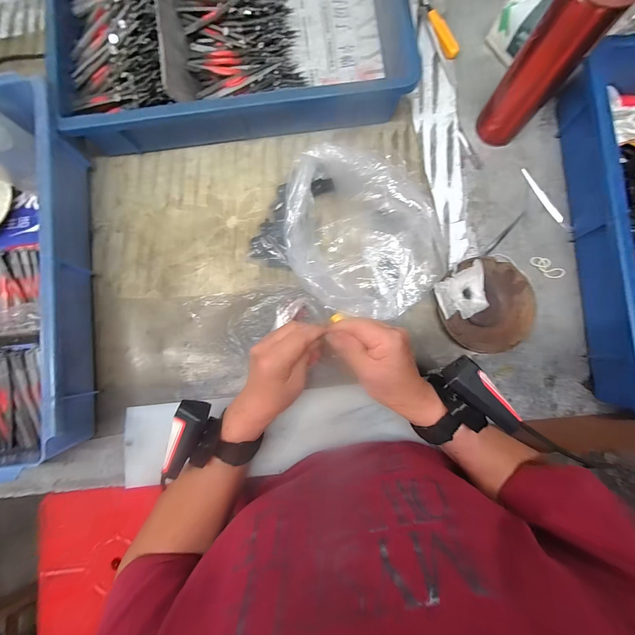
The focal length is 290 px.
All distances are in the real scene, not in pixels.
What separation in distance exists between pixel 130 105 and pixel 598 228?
0.547 m

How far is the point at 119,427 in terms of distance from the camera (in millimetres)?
367

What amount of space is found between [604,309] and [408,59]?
0.406 m

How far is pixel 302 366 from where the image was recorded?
0.956 feet

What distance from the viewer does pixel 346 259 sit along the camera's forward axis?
1.247ft

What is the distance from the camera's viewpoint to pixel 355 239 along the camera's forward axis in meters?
0.389

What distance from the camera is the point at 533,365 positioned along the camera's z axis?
36.7 cm

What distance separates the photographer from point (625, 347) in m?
0.302

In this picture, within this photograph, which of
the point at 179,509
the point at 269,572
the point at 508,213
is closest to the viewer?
the point at 269,572

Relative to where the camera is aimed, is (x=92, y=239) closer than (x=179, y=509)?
No

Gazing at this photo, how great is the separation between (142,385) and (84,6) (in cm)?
48.2

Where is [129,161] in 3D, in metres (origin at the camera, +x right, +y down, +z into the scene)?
(-0.260, -0.216, 0.409)

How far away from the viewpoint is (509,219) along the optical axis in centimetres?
38.6

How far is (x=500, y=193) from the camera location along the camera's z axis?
0.393 meters

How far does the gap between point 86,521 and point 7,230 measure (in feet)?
1.638

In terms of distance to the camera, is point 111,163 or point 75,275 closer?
point 75,275

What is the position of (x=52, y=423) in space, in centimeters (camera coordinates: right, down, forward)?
(-26.3, 10.5, 29.2)

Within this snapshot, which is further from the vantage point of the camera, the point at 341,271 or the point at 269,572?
the point at 341,271

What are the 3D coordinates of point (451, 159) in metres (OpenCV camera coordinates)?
(0.182, -0.214, 0.401)

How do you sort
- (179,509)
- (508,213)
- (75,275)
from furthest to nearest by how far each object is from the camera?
(508,213) → (75,275) → (179,509)

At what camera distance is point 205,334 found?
0.357m

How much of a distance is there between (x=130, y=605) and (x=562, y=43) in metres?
0.632

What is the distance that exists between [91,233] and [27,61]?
0.285 meters
